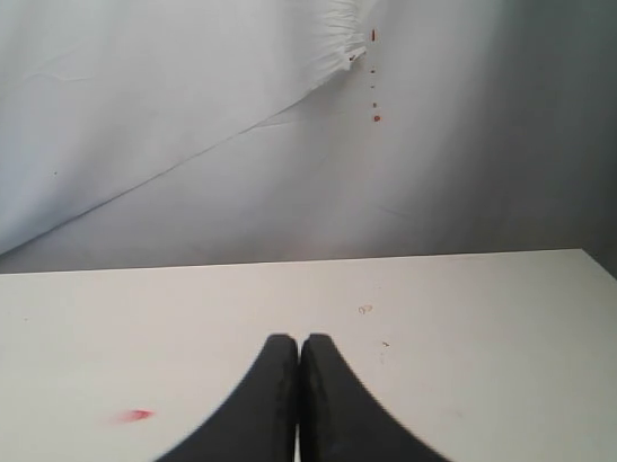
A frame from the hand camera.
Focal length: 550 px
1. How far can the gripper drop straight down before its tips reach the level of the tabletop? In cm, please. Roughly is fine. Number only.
22
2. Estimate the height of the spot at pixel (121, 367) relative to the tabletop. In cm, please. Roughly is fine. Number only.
0
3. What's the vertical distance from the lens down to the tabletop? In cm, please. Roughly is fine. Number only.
30
